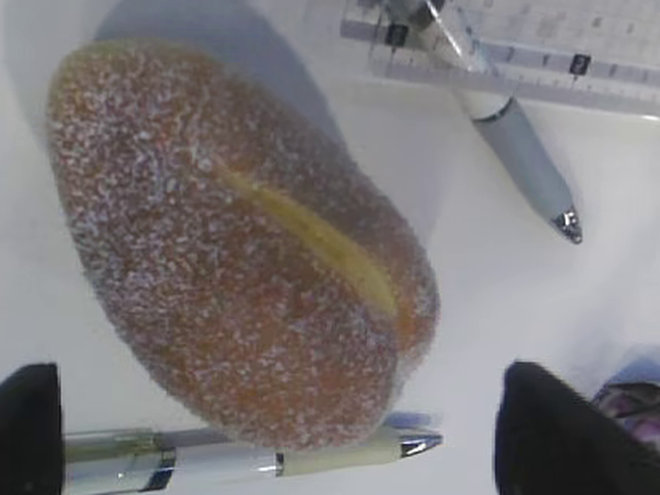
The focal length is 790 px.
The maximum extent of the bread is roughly 93 millimeters.
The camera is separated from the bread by 142 millimeters.
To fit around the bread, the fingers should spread 55 millimeters.
